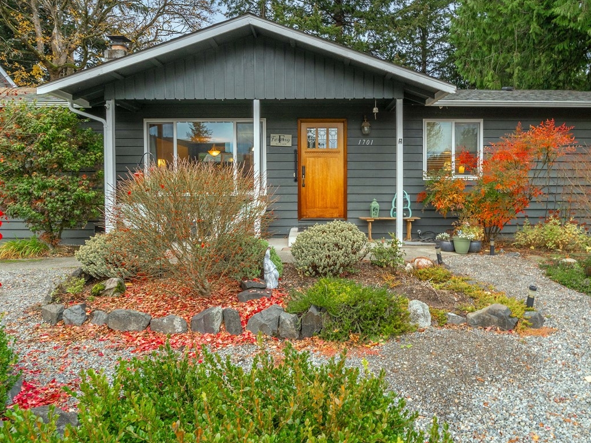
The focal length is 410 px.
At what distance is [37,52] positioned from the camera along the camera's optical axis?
14551 millimetres

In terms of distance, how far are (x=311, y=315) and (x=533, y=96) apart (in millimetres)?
7274

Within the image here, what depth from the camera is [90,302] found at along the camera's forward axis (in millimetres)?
4457

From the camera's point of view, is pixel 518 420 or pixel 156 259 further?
pixel 156 259

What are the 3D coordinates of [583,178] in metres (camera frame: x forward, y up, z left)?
(7.10, 0.81, -5.27)

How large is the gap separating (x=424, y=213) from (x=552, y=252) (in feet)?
7.61

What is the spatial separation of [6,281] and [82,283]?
1.77 metres

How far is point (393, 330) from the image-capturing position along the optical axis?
3626 millimetres

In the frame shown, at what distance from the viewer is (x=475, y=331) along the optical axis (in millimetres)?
3703

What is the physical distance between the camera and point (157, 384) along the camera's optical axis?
1731 millimetres

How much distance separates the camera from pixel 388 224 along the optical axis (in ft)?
26.5

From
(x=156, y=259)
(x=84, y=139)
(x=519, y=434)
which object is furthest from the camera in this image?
(x=84, y=139)

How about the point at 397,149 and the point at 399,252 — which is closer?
the point at 399,252

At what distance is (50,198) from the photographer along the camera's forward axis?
6.95 meters

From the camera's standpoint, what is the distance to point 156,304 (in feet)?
14.2

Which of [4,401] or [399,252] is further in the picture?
[399,252]

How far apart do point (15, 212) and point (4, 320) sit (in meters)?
3.23

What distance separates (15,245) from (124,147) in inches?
96.6

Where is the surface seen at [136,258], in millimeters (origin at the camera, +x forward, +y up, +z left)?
(4434, -368, 1652)

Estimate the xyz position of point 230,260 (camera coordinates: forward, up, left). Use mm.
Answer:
(4453, -396, 677)

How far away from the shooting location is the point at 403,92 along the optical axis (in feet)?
21.9

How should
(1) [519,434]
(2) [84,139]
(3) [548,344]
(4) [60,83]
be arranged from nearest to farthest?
(1) [519,434] < (3) [548,344] < (4) [60,83] < (2) [84,139]

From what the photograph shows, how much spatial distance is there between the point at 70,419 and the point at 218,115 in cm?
647
